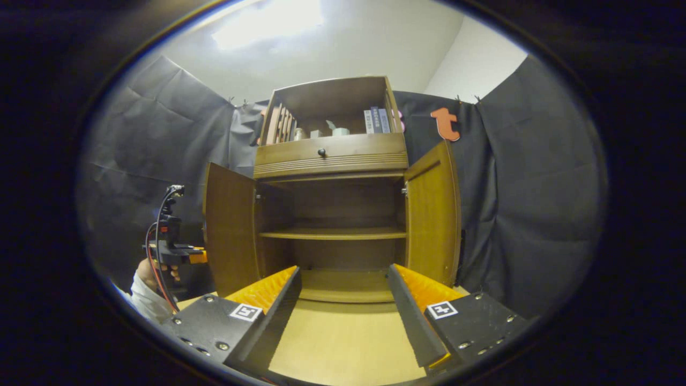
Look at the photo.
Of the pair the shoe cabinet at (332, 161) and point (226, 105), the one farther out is point (226, 105).
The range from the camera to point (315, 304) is 0.577m.
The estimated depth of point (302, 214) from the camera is 0.900m.
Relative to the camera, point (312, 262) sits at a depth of 0.895m.
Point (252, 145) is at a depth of 0.919m.
